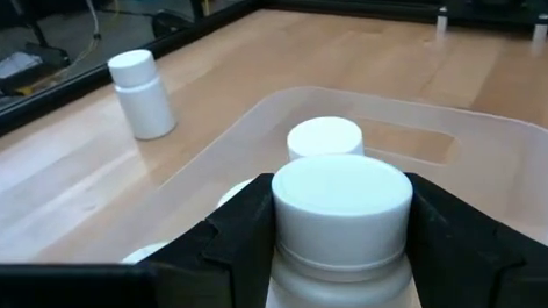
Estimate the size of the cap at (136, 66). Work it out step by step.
Physical span ≈ 3.5 cm
Opposite edges: (112, 75), (154, 61)
Apparent span = √((154 - 112)² + (75 - 61)²) = 44 px
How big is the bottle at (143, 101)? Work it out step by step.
Physical span ≈ 7.6 cm
Opposite edges: (126, 53), (157, 137)
Apparent span = √((157 - 126)² + (137 - 53)²) = 90 px
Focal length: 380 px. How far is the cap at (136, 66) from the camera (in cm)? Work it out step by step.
Depth = focal length × physical span / apparent span = 380 × 3.5 / 44 = 30.2 cm
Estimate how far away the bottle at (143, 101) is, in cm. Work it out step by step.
Depth = focal length × physical span / apparent span = 380 × 7.6 / 90 = 32.1 cm
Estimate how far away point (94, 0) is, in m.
4.209
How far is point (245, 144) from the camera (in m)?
0.311
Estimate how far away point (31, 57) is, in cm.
301.0
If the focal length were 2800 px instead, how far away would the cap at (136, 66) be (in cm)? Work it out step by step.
Depth = focal length × physical span / apparent span = 2800 × 3.5 / 44 = 222.7 cm
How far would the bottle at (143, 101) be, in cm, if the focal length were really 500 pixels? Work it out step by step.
Depth = focal length × physical span / apparent span = 500 × 7.6 / 90 = 42.2 cm
